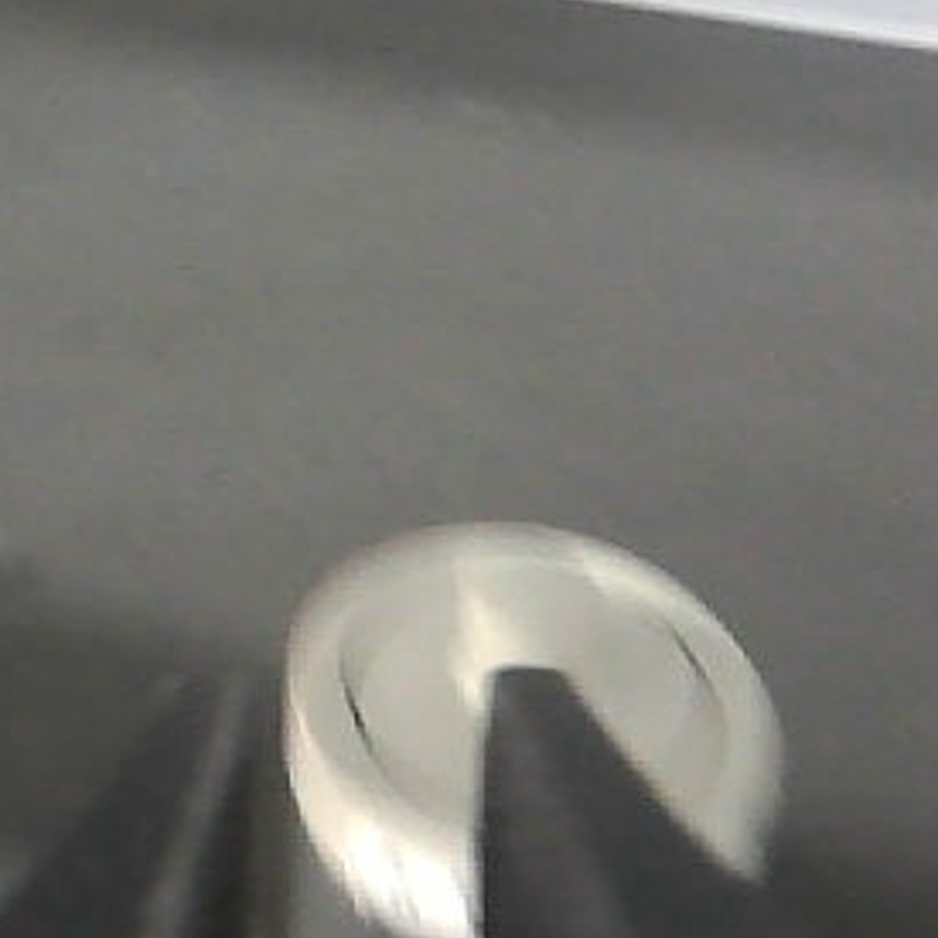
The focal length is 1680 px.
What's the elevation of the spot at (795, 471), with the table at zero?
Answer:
It's 0.0 in up.
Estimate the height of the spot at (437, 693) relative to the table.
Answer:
It's 3.2 in up.
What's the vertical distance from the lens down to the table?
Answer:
The camera is at 11.0 in.
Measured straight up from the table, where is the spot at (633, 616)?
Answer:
It's 3.5 in up.
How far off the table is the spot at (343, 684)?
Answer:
Its height is 3.1 in.
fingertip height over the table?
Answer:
The drop is 7.4 in.
